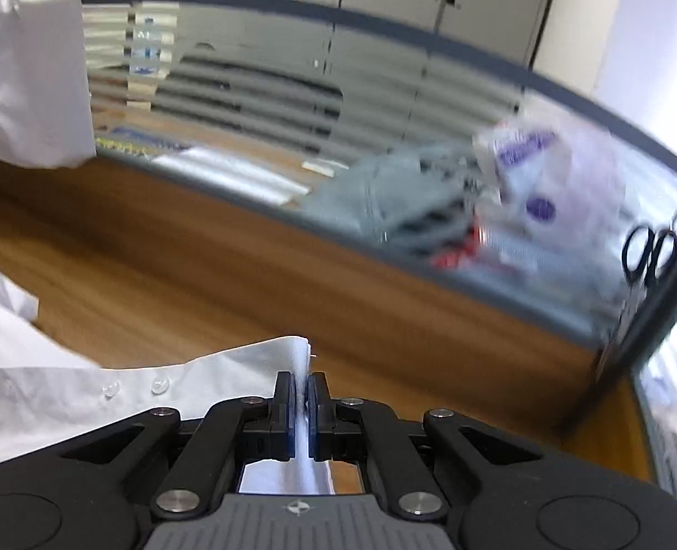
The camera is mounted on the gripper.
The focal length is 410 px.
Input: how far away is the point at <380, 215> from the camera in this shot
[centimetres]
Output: Around 38.8 centimetres.
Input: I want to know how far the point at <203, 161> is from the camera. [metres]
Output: Roughly 0.406 metres.
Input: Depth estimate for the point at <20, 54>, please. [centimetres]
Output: 34.9 centimetres, roughly.
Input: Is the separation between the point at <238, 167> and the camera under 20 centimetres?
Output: No
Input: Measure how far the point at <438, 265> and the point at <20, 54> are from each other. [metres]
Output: Estimated: 0.571 metres.
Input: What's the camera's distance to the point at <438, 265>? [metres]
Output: 0.392 metres.
